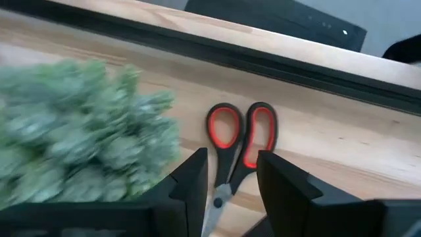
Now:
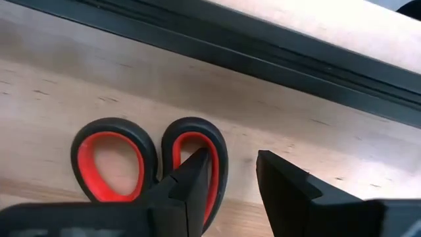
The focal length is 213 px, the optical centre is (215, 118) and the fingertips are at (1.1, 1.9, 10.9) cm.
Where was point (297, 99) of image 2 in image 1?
[322, 96]
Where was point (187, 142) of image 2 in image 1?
[259, 113]
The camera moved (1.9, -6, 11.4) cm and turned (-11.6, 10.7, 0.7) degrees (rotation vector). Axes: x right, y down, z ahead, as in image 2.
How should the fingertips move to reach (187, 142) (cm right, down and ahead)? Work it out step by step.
In image 1: (259, 113)
Lens distortion: small
Without the rotation = (259, 113) rotated by (11.6, -10.7, -0.7) degrees = (219, 69)
Shift in y = 69 − 142 = -73 px
Pixels from centre = 69 − 118 = -49 px
Depth = (focal length × move down − pixels from centre × move ahead) ÷ shift = (213 × (-6) − (-49) × 11.4) ÷ (-73) = (-1278 − (-558.6)) ÷ (-73) = -719.4 ÷ (-73) = 9.9 cm
Right of the camera = (x − centre x) × depth ÷ focal length = (187 − 215) × 9.9 ÷ 213 = -1.3 cm
Down from the camera = (y − centre y) × depth ÷ focal length = (142 − 118) × 9.9 ÷ 213 = 1.1 cm
From the fingertips = (right, down, depth) − fingertips = (-1.3, 1.1, 9.9) − (1.1, 1.9, 10.9) = (-2.4, -0.8, -1.0) cm
Between the fingers? maybe
